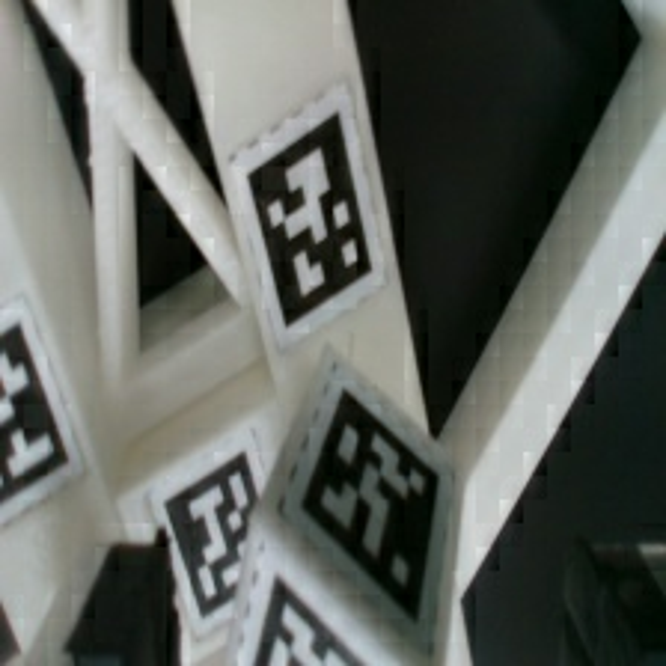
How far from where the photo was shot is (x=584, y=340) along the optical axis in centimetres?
18.6

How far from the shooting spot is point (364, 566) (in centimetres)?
6.7

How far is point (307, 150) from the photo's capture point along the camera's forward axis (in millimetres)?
89

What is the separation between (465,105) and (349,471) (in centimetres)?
14.3

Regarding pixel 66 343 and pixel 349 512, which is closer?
pixel 349 512

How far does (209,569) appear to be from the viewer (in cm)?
10.6

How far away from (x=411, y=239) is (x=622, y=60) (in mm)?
95

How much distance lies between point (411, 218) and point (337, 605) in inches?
5.79

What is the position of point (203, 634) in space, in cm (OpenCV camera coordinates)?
(-3.1, 4.0, 10.9)

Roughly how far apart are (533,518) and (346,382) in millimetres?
187

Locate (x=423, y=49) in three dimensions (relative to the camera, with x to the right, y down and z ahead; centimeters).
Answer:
(3.4, -6.2, 18.6)

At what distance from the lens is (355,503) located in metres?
0.072

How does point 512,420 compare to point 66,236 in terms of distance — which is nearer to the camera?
point 66,236

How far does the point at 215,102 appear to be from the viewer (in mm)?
87

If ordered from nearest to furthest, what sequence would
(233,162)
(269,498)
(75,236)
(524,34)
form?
(269,498) → (233,162) → (75,236) → (524,34)

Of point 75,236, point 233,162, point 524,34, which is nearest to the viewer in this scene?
point 233,162

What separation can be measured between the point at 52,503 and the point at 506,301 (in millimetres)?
178

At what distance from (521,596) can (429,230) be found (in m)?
0.125

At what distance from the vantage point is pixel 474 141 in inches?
7.69

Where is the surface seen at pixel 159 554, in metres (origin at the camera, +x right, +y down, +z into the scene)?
(-0.028, 0.020, 0.074)

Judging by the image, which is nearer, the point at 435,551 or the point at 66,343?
the point at 435,551

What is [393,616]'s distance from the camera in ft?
0.213

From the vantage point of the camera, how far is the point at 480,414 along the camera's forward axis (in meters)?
0.203
